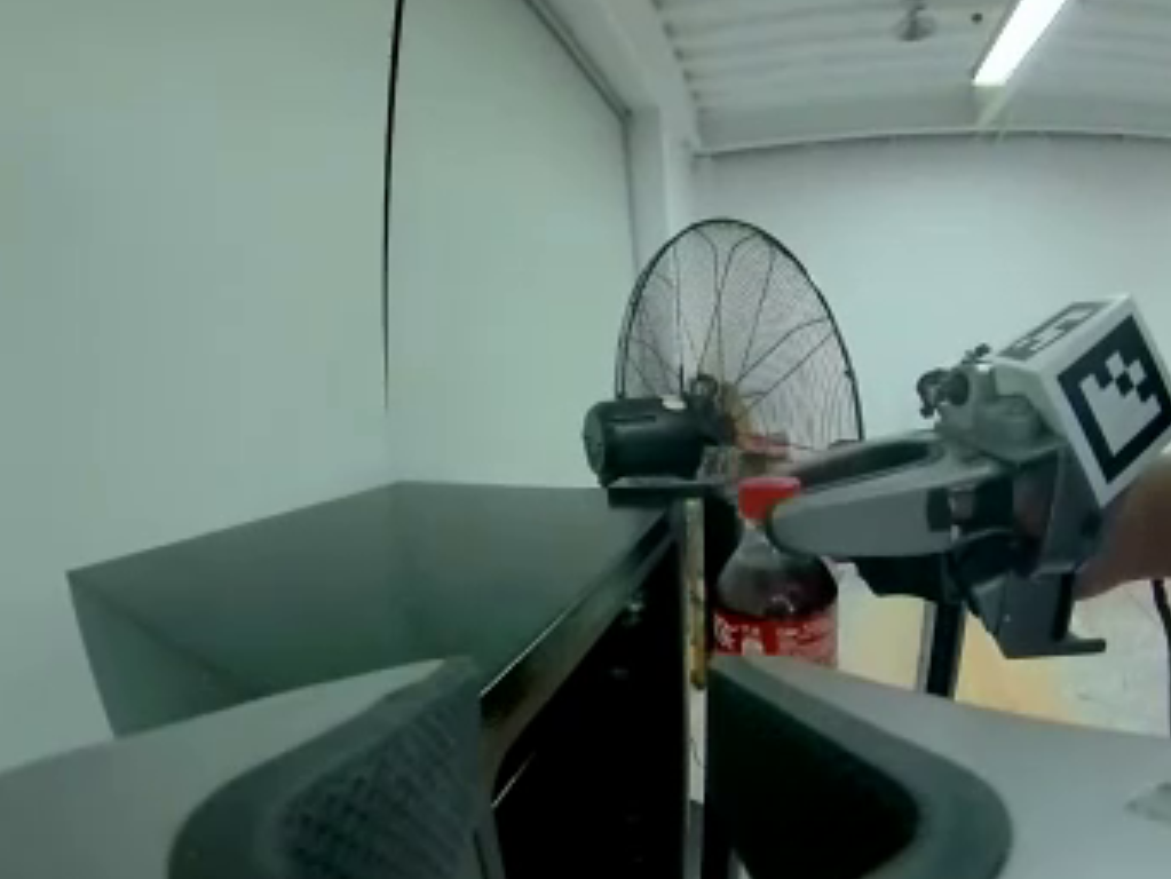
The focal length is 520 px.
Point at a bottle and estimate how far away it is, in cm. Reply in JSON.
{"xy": [774, 595], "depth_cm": 22.6}
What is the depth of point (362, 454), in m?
0.979
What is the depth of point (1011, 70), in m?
1.760
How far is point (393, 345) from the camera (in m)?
1.062
